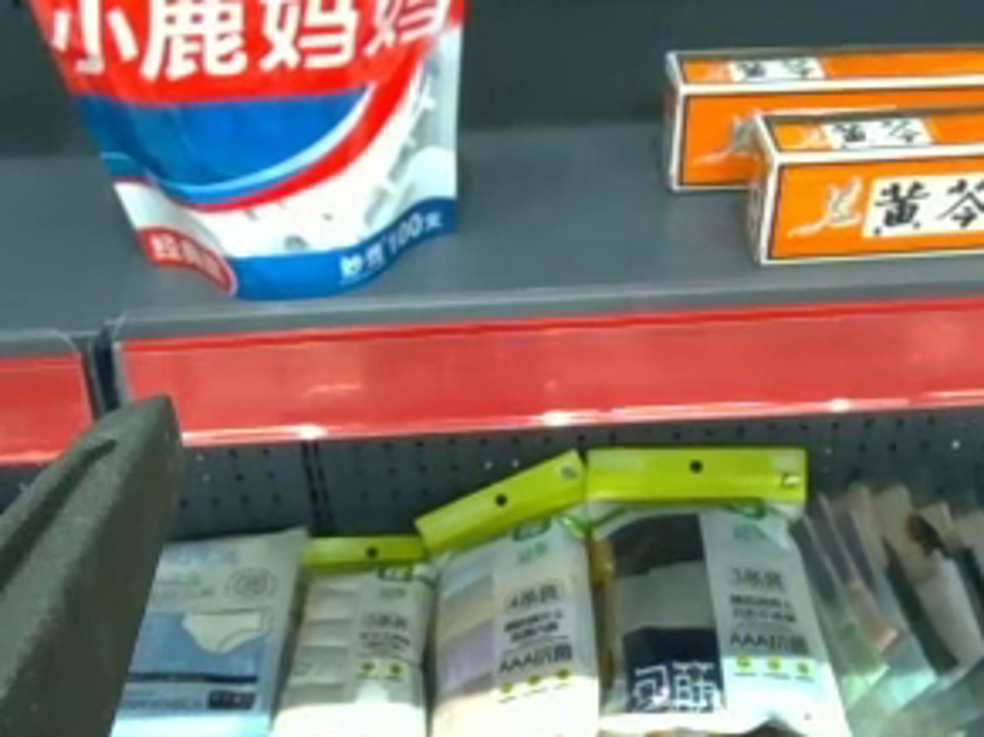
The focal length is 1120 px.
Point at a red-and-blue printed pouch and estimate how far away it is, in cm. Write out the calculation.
Location: (241, 52)
Edge pixels: (65, 82), (458, 82)
Size in the image = 458 - 65 = 393 px
True size ≈ 13.0 cm
Distance = focal length * true size / size in the image = 1120 * 13.0 / 393 = 37.0 cm
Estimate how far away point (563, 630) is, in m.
0.739
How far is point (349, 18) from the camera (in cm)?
35.3
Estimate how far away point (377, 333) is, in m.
0.394
